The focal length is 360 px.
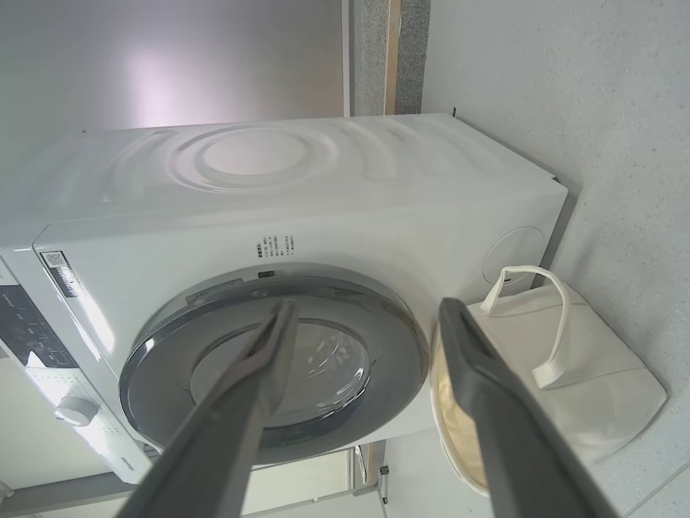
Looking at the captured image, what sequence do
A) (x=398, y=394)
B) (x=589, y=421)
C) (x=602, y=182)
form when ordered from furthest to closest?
1. (x=398, y=394)
2. (x=602, y=182)
3. (x=589, y=421)

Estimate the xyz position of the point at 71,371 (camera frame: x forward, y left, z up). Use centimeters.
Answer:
(48.9, 36.8, -15.2)

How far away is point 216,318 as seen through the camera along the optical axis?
17.42 inches

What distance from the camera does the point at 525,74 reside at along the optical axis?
1.989ft

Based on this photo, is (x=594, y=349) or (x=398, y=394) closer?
(x=594, y=349)

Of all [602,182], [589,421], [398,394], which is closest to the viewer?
[589,421]

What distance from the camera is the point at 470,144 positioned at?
23.19 inches

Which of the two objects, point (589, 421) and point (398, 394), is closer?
point (589, 421)

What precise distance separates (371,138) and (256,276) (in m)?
0.315

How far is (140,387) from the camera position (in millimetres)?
471

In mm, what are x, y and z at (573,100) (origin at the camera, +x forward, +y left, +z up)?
(517, -356, 247)

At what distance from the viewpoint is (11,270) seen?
38.9 centimetres

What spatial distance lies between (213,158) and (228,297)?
0.221 m

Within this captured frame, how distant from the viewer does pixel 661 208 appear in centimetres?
40.1

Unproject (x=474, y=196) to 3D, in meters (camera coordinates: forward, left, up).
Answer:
(0.470, -0.176, 0.085)

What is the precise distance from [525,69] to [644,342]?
0.490 meters

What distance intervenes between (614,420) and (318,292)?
38.6 cm

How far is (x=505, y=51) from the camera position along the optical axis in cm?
65.2

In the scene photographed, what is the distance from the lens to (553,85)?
556mm

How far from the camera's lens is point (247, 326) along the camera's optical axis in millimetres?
471

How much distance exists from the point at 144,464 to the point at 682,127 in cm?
93.3

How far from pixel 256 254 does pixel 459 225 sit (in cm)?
27.6

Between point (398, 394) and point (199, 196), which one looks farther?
point (398, 394)
